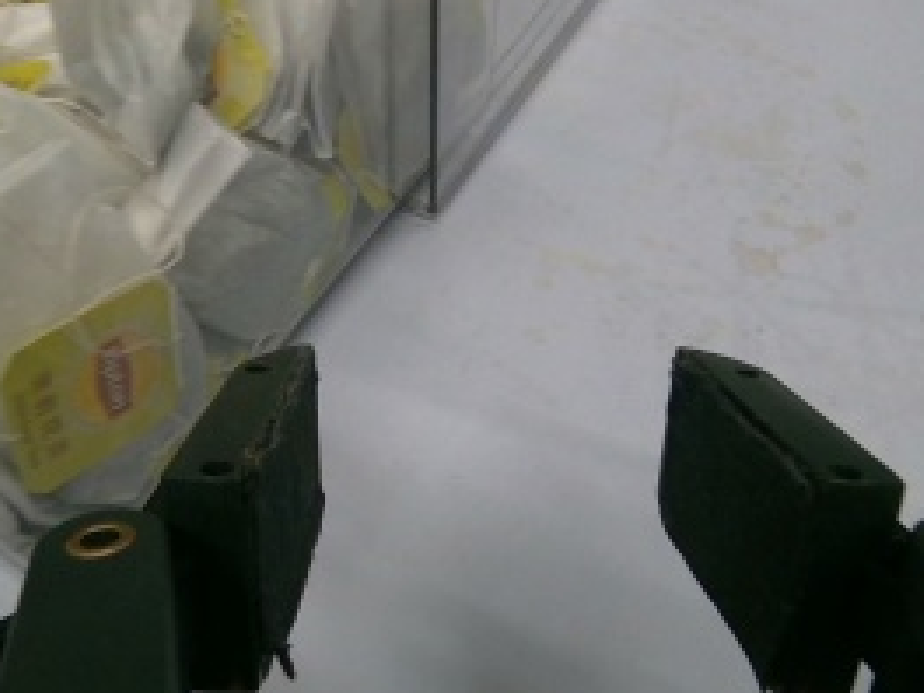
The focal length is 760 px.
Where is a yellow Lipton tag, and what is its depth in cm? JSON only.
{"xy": [92, 383], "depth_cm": 11.4}
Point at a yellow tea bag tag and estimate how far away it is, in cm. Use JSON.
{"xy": [243, 57], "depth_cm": 13.4}
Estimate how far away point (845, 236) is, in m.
0.187
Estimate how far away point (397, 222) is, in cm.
19.2
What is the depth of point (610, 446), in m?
0.152
